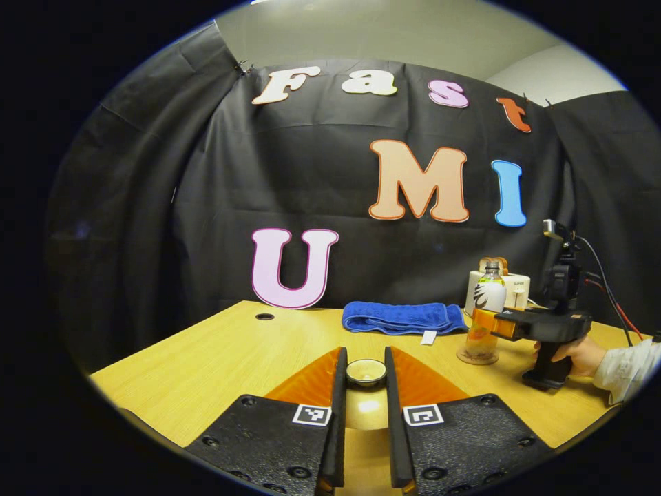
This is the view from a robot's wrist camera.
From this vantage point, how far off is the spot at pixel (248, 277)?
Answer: The spot at pixel (248, 277) sits 74 cm from the camera.
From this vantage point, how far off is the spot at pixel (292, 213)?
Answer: The spot at pixel (292, 213) sits 74 cm from the camera.
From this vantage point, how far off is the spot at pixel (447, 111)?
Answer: The spot at pixel (447, 111) sits 62 cm from the camera.
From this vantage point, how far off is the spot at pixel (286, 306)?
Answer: The spot at pixel (286, 306) sits 68 cm from the camera.
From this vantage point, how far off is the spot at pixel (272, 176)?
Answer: The spot at pixel (272, 176) sits 75 cm from the camera.
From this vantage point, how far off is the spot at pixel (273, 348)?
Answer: The spot at pixel (273, 348) sits 38 cm from the camera.
